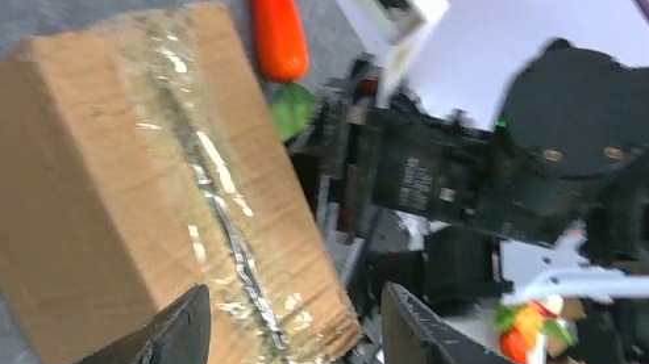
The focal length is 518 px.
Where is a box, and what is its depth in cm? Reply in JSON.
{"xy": [137, 178], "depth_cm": 21.4}
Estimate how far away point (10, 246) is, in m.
0.258
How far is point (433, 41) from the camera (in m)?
0.664
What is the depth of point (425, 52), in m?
0.680
